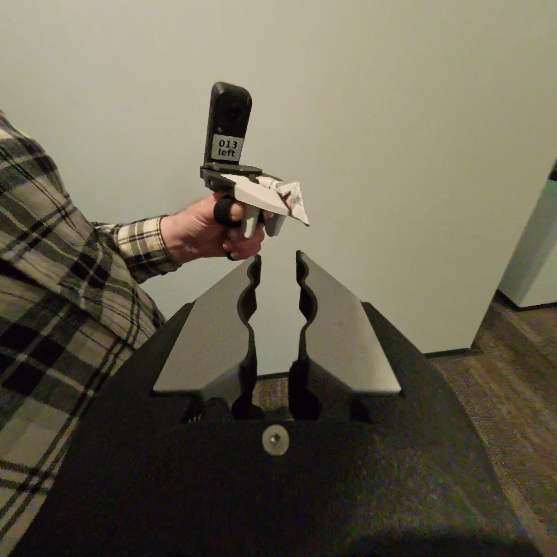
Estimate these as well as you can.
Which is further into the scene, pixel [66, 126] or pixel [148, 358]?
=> pixel [66, 126]
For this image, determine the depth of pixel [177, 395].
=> around 6.2 cm
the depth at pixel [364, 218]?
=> around 77.5 cm
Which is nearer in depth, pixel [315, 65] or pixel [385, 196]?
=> pixel [315, 65]
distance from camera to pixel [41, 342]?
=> around 16.3 cm
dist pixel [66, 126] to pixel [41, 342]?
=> around 74.5 cm
